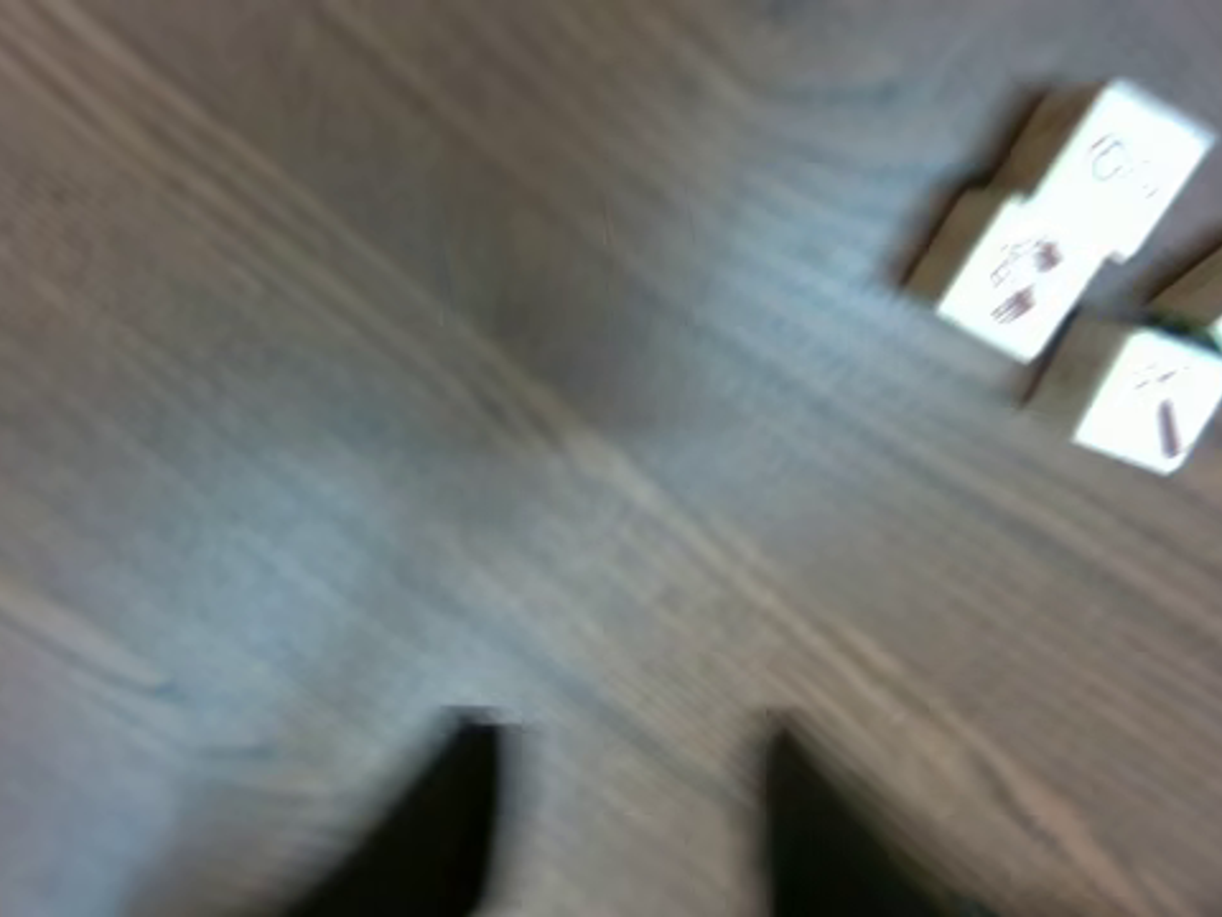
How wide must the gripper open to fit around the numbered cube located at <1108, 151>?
3.9 cm.
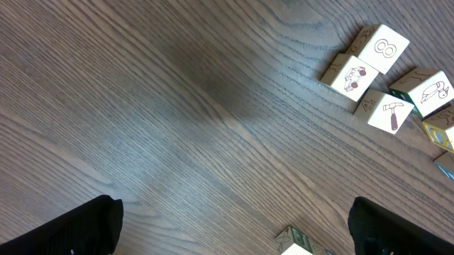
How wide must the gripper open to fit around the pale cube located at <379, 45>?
3.7 cm.
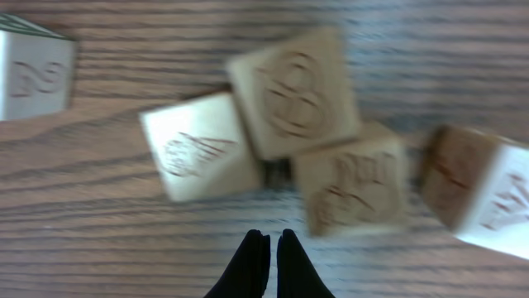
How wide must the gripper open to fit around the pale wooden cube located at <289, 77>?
3.0 cm.
